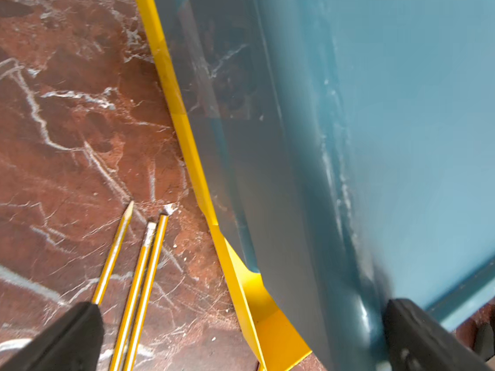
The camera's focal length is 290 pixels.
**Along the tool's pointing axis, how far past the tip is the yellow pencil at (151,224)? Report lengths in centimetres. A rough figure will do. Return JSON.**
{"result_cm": 15}

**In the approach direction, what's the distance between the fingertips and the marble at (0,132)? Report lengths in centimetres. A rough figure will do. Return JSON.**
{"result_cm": 14}

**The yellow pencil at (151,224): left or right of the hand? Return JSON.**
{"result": "left"}

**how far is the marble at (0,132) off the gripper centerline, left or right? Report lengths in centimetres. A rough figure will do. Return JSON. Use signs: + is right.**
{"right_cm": -19}

